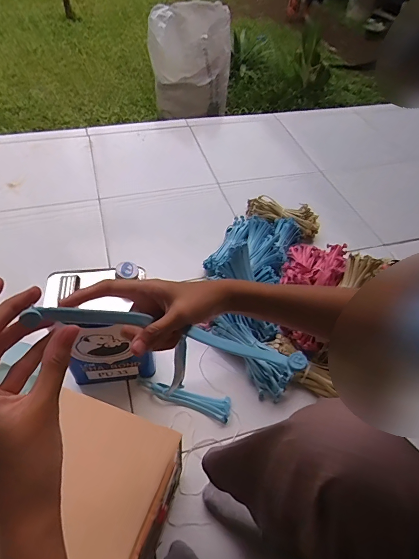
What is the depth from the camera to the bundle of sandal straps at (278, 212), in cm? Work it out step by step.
Edge pixels: (247, 200), (318, 230)
Real span across the line of sight: about 23.2 cm
Span in pixels = sqrt((318 - 247)^2 + (230 - 200)^2) = 77 px
Focal length: about 360 px
Distance = focal length * real span / span in pixels = 360 * 23.2 / 77 = 108.5 cm
